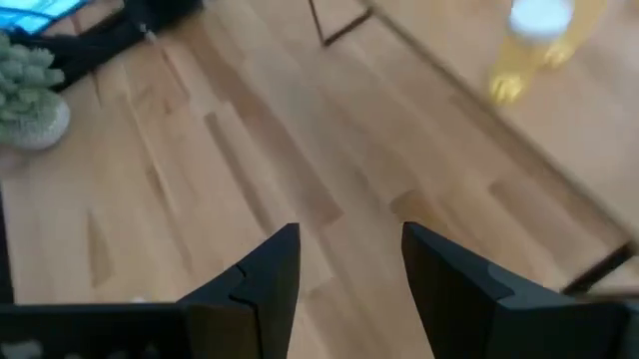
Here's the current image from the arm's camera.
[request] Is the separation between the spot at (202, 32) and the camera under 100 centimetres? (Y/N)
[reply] Y
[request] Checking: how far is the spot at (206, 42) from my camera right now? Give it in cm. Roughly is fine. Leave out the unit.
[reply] 50
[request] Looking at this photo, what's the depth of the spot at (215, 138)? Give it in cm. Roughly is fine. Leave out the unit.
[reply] 43
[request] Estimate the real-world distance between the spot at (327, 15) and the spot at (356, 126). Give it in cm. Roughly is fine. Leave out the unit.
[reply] 20
